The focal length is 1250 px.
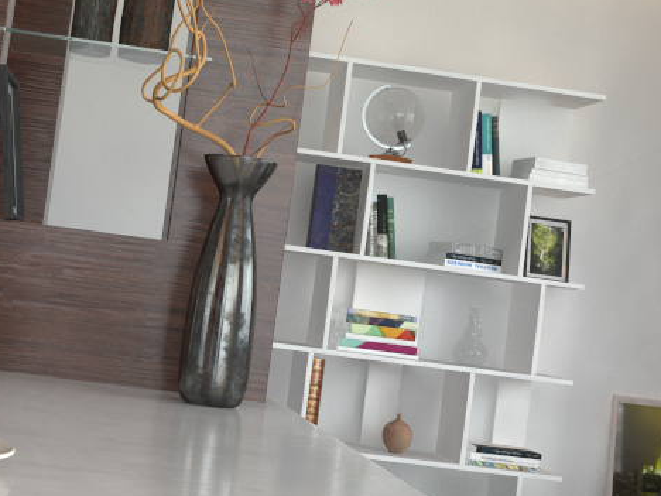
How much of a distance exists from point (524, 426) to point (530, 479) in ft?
0.73

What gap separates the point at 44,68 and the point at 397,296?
224 cm

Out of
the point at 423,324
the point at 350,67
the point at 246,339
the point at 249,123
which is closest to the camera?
the point at 249,123

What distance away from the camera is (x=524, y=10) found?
5089 mm

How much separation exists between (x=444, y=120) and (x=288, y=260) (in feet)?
2.74

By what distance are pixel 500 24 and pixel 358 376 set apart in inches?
59.5

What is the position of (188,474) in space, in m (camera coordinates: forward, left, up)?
(1.07, 0.12, -0.19)

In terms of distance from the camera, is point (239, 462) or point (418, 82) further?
point (418, 82)

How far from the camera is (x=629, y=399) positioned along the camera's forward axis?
514 centimetres

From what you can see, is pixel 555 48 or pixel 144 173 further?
pixel 555 48

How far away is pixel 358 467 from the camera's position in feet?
4.19

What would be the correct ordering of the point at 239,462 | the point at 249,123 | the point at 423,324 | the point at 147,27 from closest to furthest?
the point at 239,462
the point at 249,123
the point at 147,27
the point at 423,324

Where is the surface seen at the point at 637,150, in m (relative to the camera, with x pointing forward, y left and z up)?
(5.18, -1.22, 0.39)

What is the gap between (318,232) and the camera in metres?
4.66

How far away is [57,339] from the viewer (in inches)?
70.6

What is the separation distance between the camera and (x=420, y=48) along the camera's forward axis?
4996mm

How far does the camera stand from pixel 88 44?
1.79 metres

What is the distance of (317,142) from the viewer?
16.1ft

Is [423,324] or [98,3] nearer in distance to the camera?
[98,3]

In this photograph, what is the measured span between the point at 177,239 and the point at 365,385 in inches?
125

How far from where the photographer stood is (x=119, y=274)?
1812 mm

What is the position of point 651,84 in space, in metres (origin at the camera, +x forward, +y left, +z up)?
(5.20, -1.28, 0.66)

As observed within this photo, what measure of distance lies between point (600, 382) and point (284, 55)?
355cm
